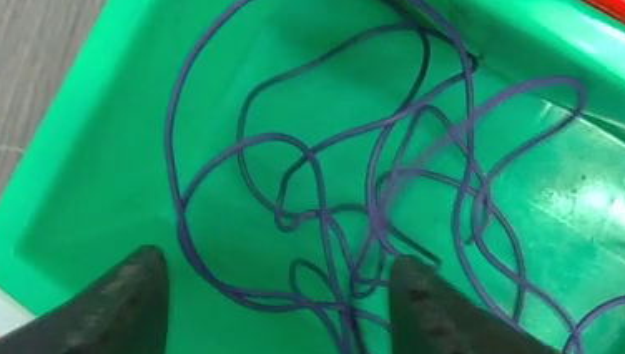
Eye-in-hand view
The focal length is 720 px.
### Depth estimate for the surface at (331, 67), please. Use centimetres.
It's about 22.3 centimetres away.

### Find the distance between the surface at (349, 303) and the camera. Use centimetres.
Looks like 22.4 centimetres.

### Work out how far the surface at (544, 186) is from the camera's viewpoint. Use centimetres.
The depth is 21.2 centimetres.

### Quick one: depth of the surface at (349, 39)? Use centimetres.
22.1 centimetres, roughly.

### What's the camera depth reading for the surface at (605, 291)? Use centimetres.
21.1 centimetres from the camera.

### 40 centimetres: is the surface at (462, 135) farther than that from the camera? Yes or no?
no

